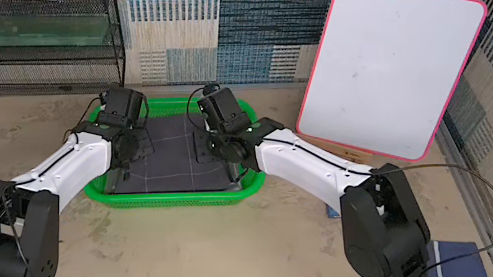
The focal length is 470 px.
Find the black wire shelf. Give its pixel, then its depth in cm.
(70, 45), 94.8 cm
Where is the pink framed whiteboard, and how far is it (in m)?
(392, 56), 0.940 m
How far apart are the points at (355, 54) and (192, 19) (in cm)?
37.9
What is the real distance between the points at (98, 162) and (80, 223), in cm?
34.8
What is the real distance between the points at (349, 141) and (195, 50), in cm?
43.0
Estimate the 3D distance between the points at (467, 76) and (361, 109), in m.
0.340
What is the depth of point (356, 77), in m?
0.973
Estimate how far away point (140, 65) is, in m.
1.208
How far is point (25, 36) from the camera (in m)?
0.946
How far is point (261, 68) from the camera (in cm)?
123.8
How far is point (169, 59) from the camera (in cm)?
120.3
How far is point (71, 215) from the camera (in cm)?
99.8
